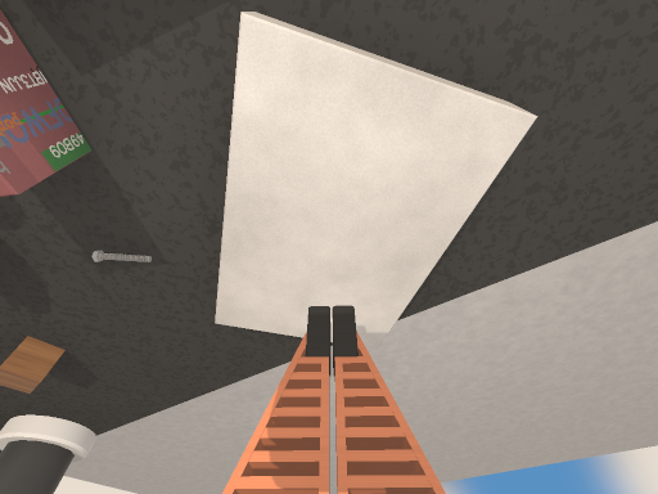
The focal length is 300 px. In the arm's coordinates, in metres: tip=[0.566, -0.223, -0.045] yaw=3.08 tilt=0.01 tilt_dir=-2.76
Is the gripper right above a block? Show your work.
Block: at (28, 364)
Spot straight below the gripper: (330, 259)
Offset right in the image ≈ -0.229 m
Offset up in the image ≈ -0.106 m
Image right, in the arm's axes = (cos(yaw), sin(yaw)) = (cos(3.08), sin(3.08)) = (-0.998, 0.062)
Image up, in the arm's axes = (-sin(yaw), cos(yaw)) = (-0.062, -0.998)
Move = offset right * image right + offset up * image up = -0.229 * (-0.998, 0.062) + (-0.106) * (-0.062, -0.998) = (0.235, 0.092) m
New position = tip + move = (0.566, -0.223) + (0.235, 0.092) = (0.801, -0.131) m
Distance to move = sqrt(0.235^2 + 0.092^2) = 0.252 m
Lined up (within 0.02 m)? 0.252 >= 0.02, so no
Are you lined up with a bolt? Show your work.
Bolt: at (121, 257)
Spot straight below the gripper: (330, 259)
Offset right in the image ≈ -0.124 m
Offset up in the image ≈ -0.014 m
Image right, in the arm's axes = (cos(yaw), sin(yaw)) = (cos(3.08), sin(3.08)) = (-0.998, 0.062)
Image up, in the arm's axes = (-sin(yaw), cos(yaw)) = (-0.062, -0.998)
Move = offset right * image right + offset up * image up = -0.124 * (-0.998, 0.062) + (-0.014) * (-0.062, -0.998) = (0.125, 0.006) m
New position = tip + move = (0.566, -0.223) + (0.125, 0.006) = (0.691, -0.217) m
Distance to move = sqrt(0.125^2 + 0.006^2) = 0.125 m
Lined up (within 0.02 m)? 0.125 >= 0.02, so no
